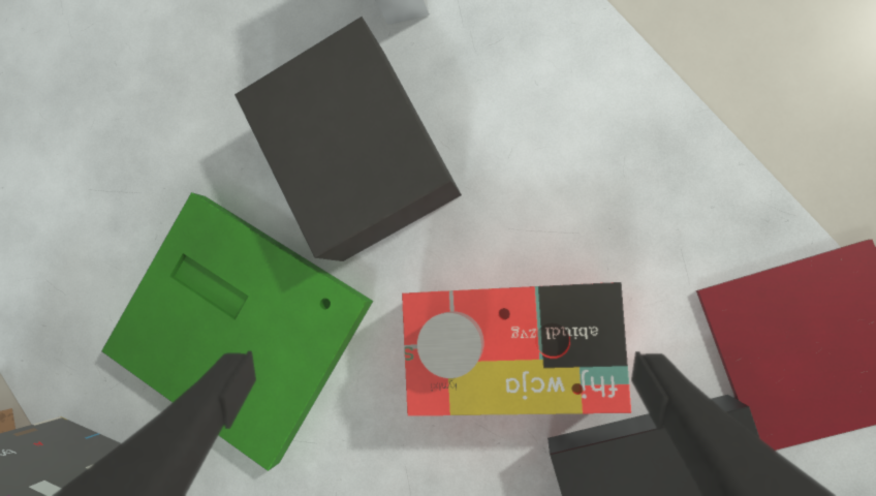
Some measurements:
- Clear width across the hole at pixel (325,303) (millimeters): 6
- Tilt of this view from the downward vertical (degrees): 10
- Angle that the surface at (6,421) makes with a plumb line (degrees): 0
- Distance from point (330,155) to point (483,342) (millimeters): 112
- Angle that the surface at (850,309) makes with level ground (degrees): 0
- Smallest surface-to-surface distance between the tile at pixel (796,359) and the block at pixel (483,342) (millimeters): 40
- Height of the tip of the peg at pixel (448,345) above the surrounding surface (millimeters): 14
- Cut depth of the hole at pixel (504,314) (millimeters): 6
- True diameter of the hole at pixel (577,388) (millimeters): 5
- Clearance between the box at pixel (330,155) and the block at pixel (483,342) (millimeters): 34
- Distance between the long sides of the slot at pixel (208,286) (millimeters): 15
